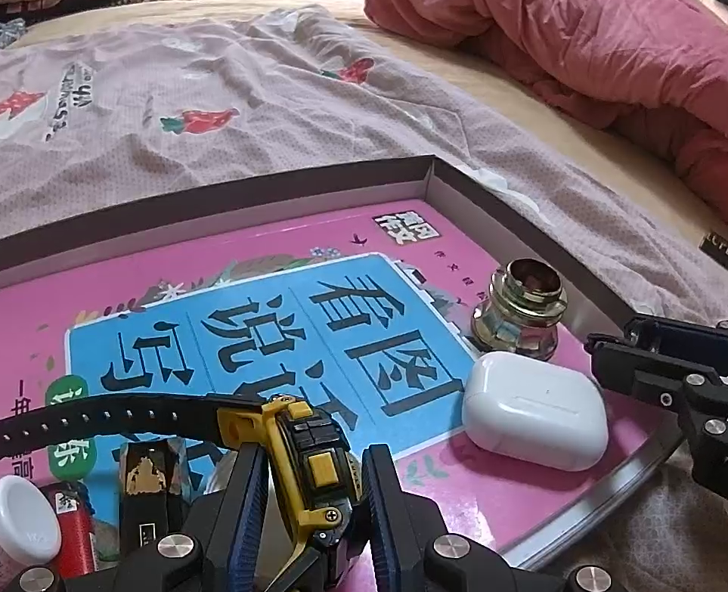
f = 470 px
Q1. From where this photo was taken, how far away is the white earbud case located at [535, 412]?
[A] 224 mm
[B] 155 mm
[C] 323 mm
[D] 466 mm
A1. [B] 155 mm

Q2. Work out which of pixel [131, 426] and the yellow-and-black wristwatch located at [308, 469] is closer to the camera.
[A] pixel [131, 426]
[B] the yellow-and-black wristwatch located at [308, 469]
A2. [B] the yellow-and-black wristwatch located at [308, 469]

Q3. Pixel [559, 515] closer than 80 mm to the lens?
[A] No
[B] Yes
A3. [A] No

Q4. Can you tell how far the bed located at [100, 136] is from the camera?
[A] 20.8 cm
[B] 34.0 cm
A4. [B] 34.0 cm

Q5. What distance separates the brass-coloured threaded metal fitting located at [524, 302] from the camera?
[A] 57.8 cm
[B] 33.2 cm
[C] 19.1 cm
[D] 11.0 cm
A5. [C] 19.1 cm

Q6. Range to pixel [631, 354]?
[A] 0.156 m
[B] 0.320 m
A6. [A] 0.156 m

